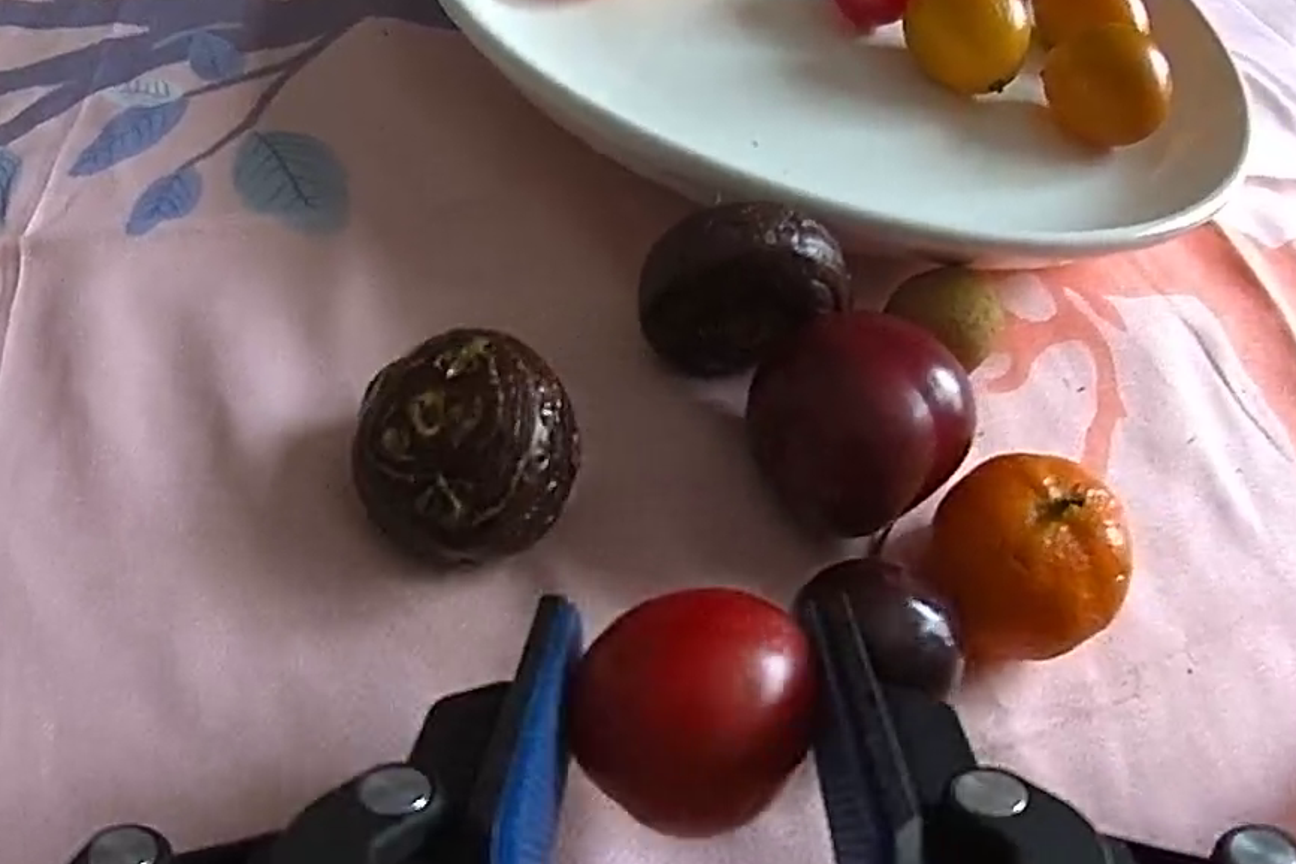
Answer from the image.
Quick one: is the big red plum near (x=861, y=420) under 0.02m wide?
no
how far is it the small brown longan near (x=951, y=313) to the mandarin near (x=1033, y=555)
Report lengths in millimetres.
55mm or so.
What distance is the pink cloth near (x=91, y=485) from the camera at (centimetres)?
14.7cm.
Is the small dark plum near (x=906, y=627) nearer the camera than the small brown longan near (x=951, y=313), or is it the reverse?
The small dark plum is nearer the lens.
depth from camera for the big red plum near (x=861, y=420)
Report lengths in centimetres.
That's 14.7cm.
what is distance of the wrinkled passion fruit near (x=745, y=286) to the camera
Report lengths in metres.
About 0.161m from the camera.
